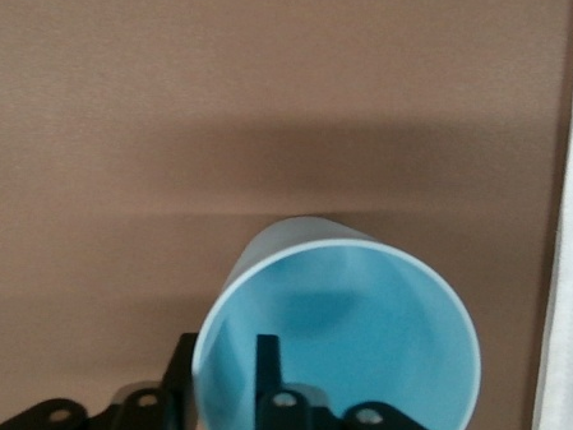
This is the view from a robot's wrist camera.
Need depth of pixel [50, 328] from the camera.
207 millimetres

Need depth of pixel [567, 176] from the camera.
216 millimetres

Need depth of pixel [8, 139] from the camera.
191 millimetres

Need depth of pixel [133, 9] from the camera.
187 millimetres

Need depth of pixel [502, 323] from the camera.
226 millimetres

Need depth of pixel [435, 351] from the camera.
158 millimetres

